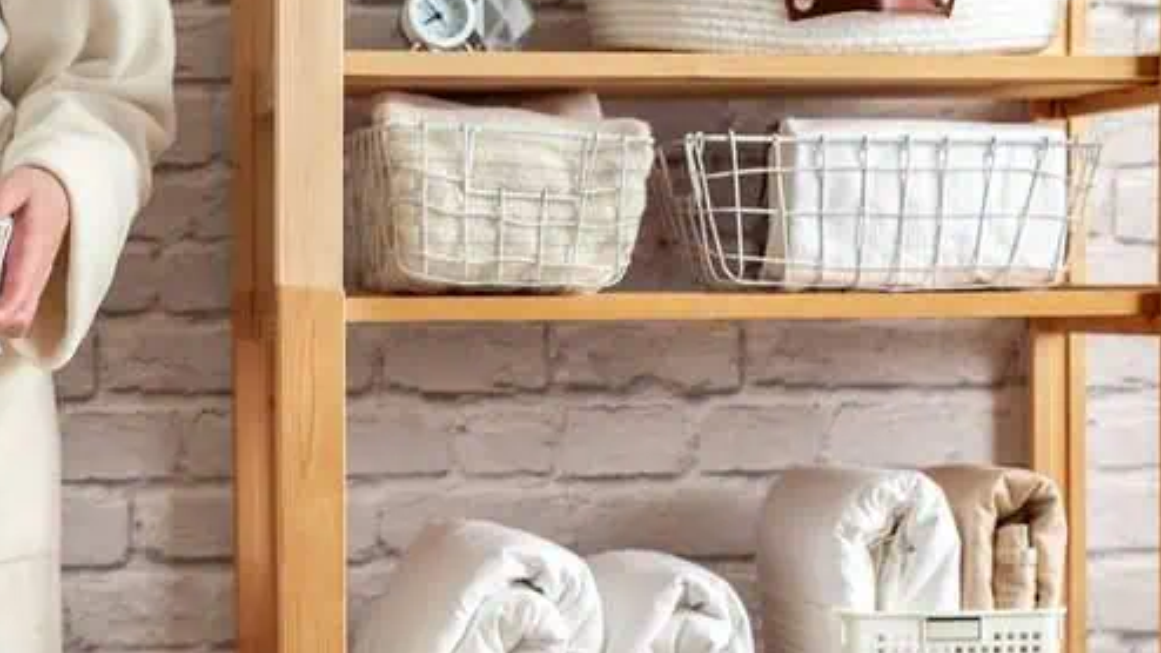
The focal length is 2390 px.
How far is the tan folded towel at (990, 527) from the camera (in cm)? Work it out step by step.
Edge pixels: (995, 465), (995, 610)
Real size ≈ 12.2 cm
Size in pixels = 610 − 465 = 145 px
Depth = focal length × real size / size in pixels = 2390 × 12.2 / 145 = 201.1 cm
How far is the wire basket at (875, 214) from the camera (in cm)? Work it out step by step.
Edge pixels: (662, 182), (1091, 182)
Real size ≈ 35.4 cm
Size in pixels = 1091 − 662 = 429 px
Depth = focal length × real size / size in pixels = 2390 × 35.4 / 429 = 197.2 cm
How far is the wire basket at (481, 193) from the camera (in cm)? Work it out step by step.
Edge pixels: (345, 203), (647, 203)
Real size ≈ 24.4 cm
Size in pixels = 647 − 345 = 302 px
Depth = focal length × real size / size in pixels = 2390 × 24.4 / 302 = 193.1 cm
